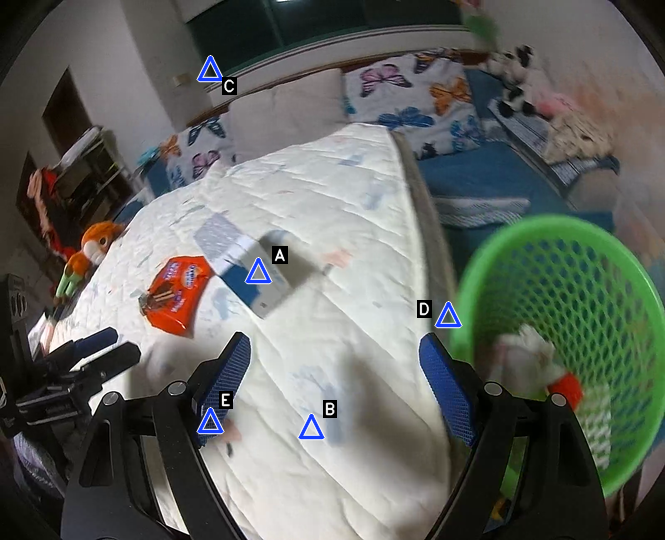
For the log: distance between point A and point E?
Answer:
Measured point to point, point A and point E are 5.6in apart.
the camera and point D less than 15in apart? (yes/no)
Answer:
Yes.
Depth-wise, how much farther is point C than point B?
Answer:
Relative to point B, point C is further back by 52.3in.
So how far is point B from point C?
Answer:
The segment joining point B and point C has a length of 97.1in.
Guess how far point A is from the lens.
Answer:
From the lens, point A is about 7.9in away.
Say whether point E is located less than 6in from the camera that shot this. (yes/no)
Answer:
Yes.
